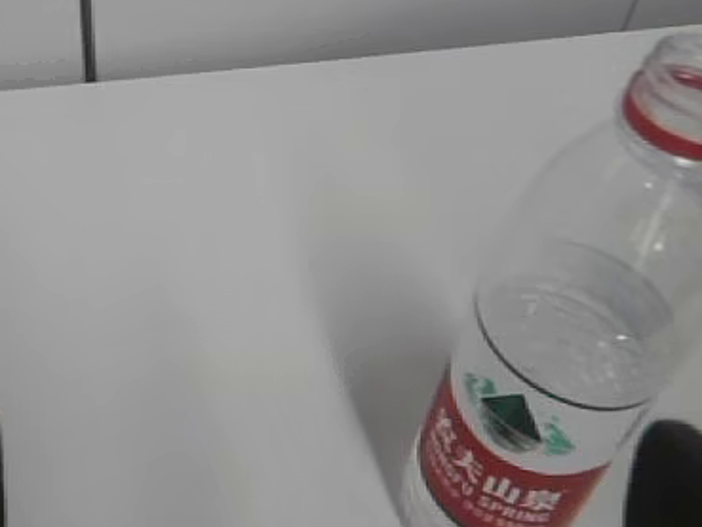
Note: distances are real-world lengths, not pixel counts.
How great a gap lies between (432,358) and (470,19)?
0.32 metres

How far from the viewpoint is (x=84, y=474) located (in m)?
0.37

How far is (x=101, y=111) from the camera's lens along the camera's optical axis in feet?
1.73

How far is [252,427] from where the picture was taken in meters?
0.39

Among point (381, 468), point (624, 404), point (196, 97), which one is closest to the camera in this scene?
point (624, 404)

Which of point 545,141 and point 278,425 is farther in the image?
point 545,141

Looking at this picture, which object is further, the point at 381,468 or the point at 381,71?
the point at 381,71

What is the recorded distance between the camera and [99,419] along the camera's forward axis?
38.5cm

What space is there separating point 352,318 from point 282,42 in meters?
0.25

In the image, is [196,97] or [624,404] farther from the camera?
[196,97]

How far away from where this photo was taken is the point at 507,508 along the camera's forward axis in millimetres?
320

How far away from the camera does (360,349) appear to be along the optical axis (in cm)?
43.2

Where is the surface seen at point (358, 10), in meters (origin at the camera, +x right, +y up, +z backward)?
(0.005, 0.171, -0.625)

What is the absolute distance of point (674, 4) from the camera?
734 mm

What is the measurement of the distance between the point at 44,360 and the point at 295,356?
0.11 meters

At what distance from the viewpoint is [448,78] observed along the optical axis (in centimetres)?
59.6

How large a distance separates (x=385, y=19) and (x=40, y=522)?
1.357 feet

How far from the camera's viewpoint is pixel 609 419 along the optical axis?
282 mm

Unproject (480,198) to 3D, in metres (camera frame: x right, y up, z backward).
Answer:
(0.071, 0.036, -0.515)

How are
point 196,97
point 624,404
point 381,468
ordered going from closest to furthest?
point 624,404 → point 381,468 → point 196,97

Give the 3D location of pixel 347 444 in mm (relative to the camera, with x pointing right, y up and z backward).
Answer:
(-2, -75, -394)

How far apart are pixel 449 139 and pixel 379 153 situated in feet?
0.15

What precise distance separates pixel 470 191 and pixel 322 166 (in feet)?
0.27
